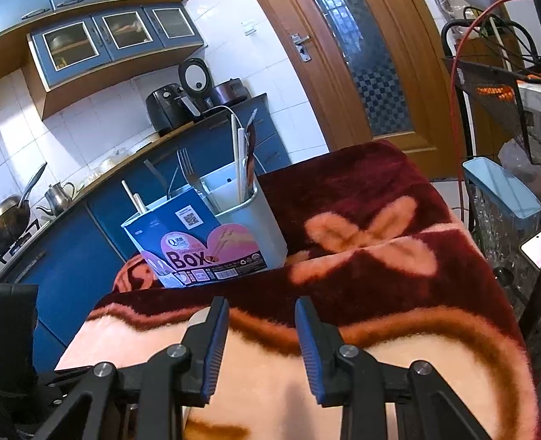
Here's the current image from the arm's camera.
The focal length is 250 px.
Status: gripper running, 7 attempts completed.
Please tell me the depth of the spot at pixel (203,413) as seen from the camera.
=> 14.4 cm.
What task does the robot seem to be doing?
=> Sorting utensils into a box
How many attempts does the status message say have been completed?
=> 7 attempts
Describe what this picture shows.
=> A black gripper reaches over a brown and cream fuzzy blanket towards a light blue box of utensils, with blue kitchen cabinets and a wooden door behind.
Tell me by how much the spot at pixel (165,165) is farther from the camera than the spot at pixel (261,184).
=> 41.6 cm.
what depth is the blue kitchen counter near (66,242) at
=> 60.9 cm.
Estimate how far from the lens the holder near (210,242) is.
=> 25.6 cm.
